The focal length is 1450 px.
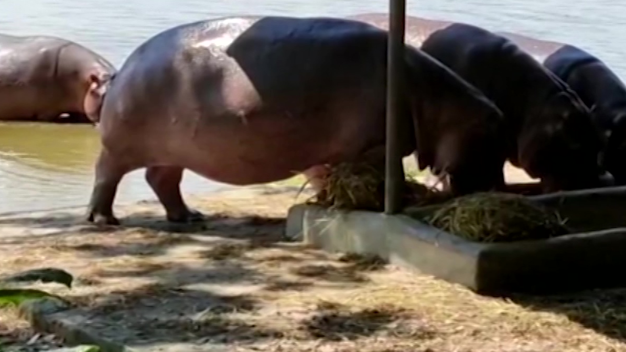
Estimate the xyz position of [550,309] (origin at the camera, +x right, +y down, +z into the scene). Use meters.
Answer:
(0.84, 0.47, 5.09)

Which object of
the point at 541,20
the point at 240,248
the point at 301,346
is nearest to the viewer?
the point at 301,346

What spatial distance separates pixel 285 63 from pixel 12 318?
198 centimetres

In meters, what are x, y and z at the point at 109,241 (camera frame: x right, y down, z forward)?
(-0.90, 0.29, 6.48)

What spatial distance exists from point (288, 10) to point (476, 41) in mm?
10201

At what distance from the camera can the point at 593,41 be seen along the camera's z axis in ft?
51.7

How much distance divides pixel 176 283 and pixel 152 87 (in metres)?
1.52

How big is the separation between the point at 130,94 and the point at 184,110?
0.33 m

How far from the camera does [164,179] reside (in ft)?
23.4

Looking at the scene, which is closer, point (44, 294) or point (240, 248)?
point (44, 294)

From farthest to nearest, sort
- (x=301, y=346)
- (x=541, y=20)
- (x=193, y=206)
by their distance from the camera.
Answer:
1. (x=541, y=20)
2. (x=193, y=206)
3. (x=301, y=346)

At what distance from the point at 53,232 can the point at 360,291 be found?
75.7 inches

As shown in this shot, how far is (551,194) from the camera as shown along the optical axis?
6374 millimetres

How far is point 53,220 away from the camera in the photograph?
7.11m

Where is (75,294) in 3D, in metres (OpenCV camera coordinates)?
(-0.87, 0.44, 5.34)

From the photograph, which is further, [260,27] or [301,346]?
[260,27]

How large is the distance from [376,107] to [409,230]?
0.86 m

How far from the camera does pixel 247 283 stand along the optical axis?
218 inches

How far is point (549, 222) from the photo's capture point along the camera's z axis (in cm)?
563

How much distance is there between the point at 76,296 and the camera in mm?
5317

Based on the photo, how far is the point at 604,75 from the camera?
7876 millimetres

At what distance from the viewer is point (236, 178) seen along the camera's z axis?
22.4 ft

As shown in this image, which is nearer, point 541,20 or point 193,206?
point 193,206
